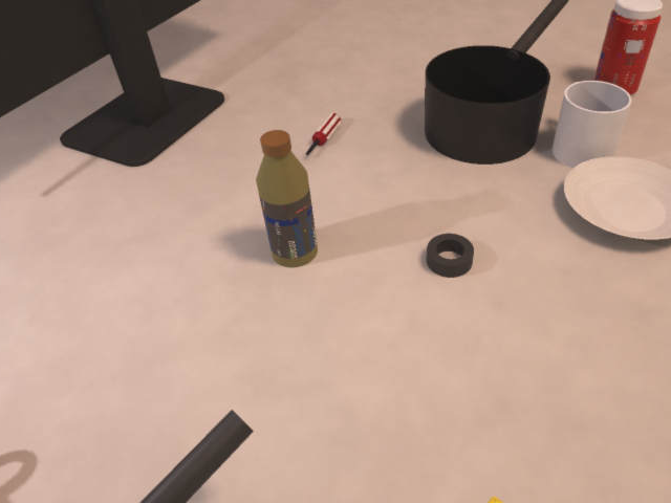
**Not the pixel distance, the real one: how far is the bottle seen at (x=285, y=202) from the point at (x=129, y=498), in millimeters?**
307 mm

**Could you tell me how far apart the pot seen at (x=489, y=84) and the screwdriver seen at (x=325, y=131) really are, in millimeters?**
267 mm

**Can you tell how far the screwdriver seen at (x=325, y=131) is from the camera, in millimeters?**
842 mm

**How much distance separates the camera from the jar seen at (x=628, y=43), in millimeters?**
826 mm

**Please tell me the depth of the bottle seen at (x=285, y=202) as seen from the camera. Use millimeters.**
608 mm

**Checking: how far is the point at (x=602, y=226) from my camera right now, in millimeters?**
649 mm

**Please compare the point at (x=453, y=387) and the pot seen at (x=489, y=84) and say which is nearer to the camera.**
The point at (x=453, y=387)

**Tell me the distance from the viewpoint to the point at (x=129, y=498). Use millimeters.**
496 mm

